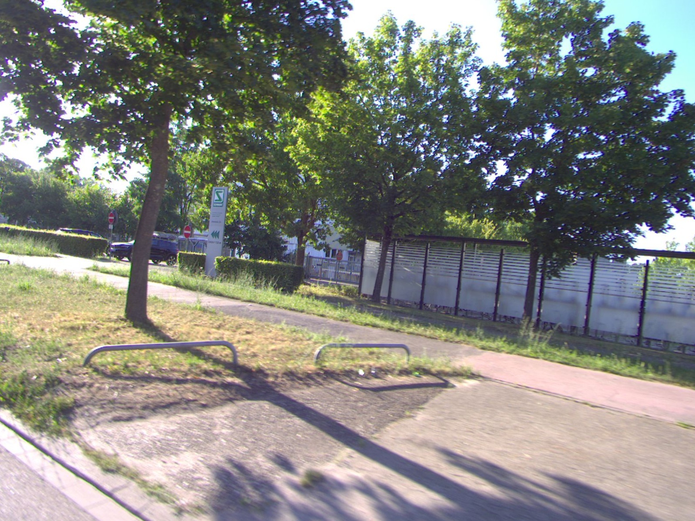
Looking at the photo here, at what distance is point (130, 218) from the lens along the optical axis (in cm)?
5047

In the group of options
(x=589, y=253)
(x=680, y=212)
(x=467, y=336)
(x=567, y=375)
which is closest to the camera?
(x=567, y=375)

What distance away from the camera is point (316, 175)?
46.9ft

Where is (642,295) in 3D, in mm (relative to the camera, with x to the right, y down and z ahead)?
(9406, 1063, 13599)

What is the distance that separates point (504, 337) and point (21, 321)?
934cm

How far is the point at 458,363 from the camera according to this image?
272 inches

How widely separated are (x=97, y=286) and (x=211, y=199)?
1052cm

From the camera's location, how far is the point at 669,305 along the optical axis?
13255 mm

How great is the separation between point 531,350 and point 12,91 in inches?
368

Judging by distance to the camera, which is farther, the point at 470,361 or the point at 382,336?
the point at 382,336

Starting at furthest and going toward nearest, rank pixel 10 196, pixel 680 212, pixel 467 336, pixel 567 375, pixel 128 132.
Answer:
pixel 10 196, pixel 680 212, pixel 467 336, pixel 567 375, pixel 128 132

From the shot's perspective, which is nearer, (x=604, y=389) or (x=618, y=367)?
(x=604, y=389)

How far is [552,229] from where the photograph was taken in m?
11.9

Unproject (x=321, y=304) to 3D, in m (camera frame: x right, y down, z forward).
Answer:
(-0.81, 1.32, 13.40)

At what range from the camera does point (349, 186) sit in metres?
14.5

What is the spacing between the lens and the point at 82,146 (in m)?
6.87

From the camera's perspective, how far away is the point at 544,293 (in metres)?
15.1

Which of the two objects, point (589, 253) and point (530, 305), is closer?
point (589, 253)

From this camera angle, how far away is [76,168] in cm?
711

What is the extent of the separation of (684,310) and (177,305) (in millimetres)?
14622

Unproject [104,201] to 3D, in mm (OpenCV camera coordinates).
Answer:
(-32707, -7603, 58033)

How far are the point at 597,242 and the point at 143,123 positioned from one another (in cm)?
1107

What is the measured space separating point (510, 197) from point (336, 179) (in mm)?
5867
